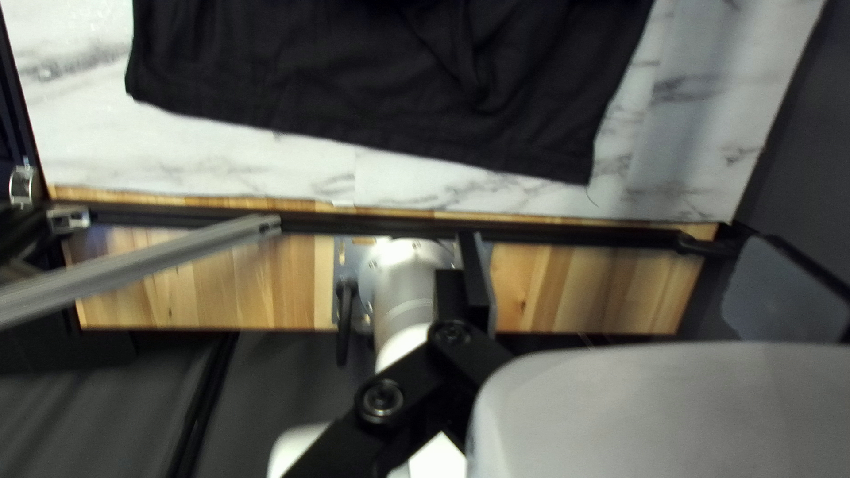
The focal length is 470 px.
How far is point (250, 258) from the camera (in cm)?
53.5
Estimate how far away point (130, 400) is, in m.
0.872
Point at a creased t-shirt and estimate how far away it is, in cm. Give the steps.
Pixel: (470, 82)
Edge pixels: (127, 91), (615, 91)
Size in the image = 615 − 127 = 488 px
Real size ≈ 47.7 cm
Depth = focal length × real size / size in the image = 470 × 47.7 / 488 = 45.9 cm
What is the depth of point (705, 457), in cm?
6.2
